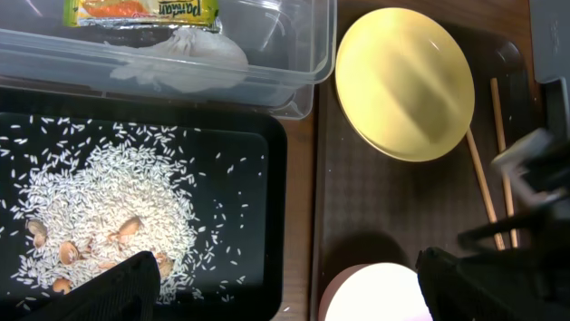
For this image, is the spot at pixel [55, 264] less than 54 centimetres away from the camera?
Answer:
yes
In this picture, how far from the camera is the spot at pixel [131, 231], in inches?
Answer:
approx. 10.6 inches
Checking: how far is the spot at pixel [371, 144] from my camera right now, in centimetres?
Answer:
approx. 33.8 centimetres
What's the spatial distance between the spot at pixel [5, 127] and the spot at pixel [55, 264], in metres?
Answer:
approx. 0.127 metres
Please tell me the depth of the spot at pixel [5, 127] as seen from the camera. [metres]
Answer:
approx. 0.255 metres
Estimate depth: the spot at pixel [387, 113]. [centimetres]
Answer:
approx. 34.8 centimetres
